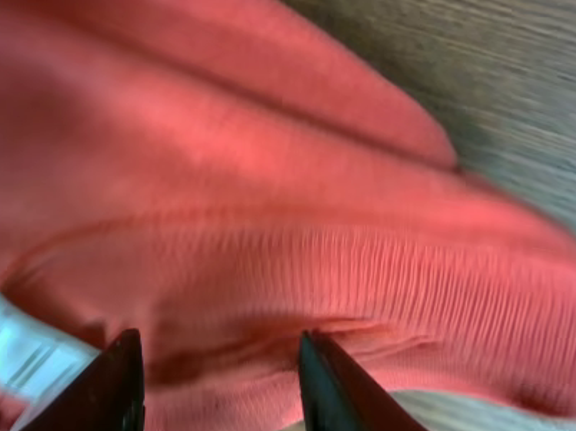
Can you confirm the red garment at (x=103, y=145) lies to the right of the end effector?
No
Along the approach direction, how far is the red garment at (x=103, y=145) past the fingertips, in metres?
0.063 m
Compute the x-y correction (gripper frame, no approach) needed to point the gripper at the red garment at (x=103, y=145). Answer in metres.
0.040 m to the left and 0.022 m up
